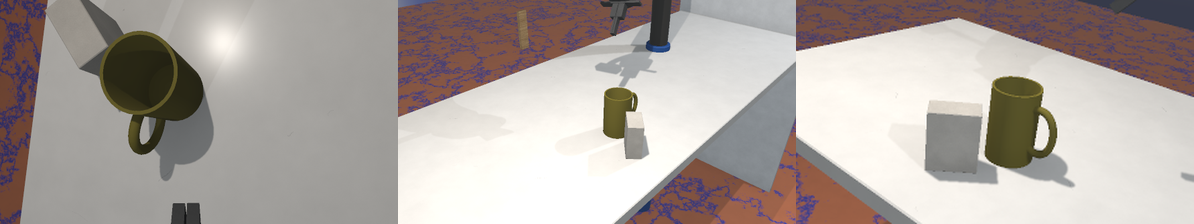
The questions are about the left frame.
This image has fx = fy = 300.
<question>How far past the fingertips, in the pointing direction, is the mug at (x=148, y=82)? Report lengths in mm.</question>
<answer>219</answer>
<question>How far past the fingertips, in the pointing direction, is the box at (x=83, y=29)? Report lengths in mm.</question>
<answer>194</answer>
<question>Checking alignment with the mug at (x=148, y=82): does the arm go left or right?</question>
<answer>left</answer>
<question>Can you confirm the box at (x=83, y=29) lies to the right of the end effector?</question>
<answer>No.</answer>
